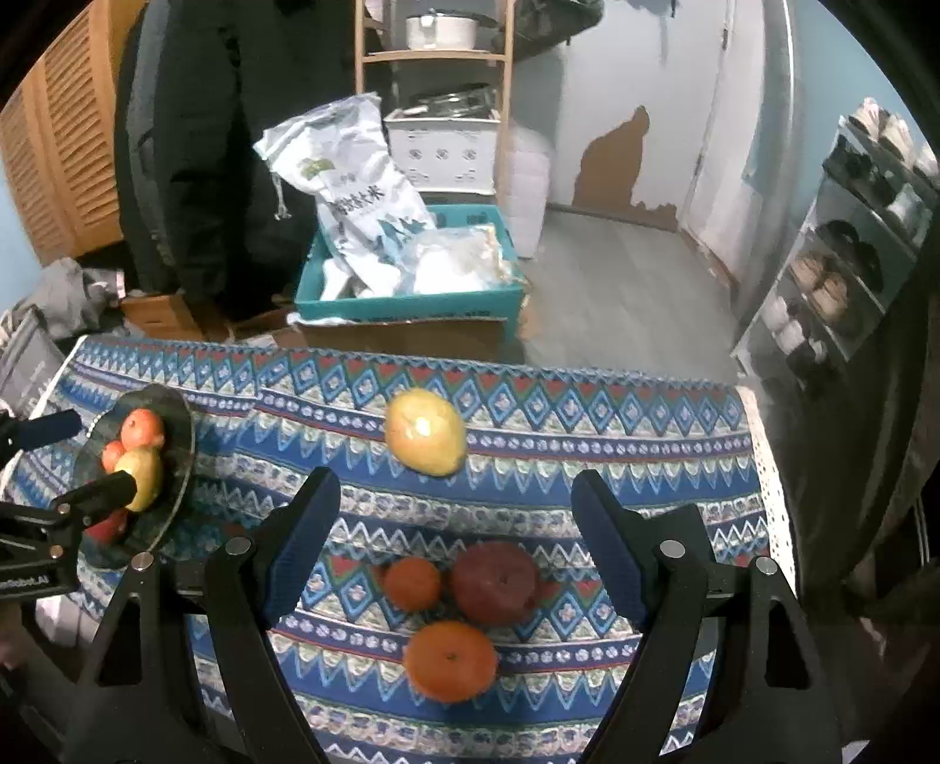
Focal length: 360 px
the yellow fruit at pixel (426, 436) z-depth (mm) ... 297
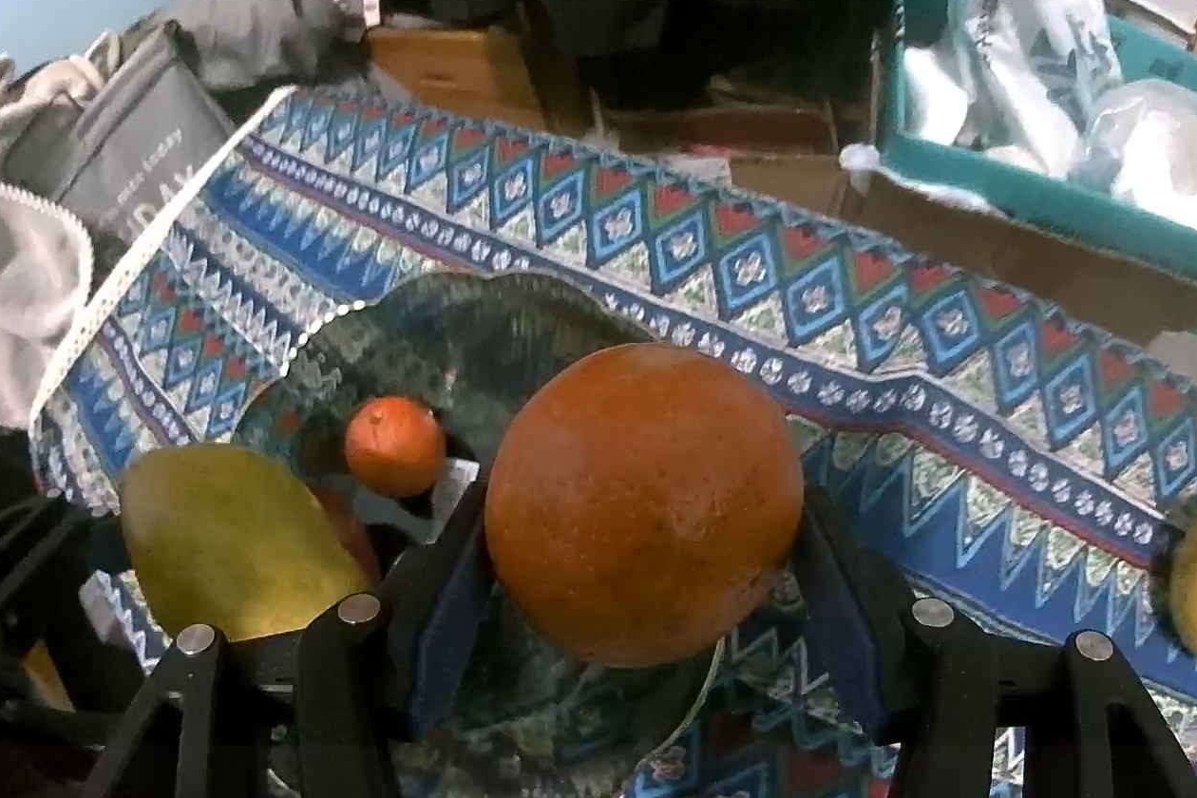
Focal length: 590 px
the big orange at pixel (647, 483) z-depth (mm) ... 84
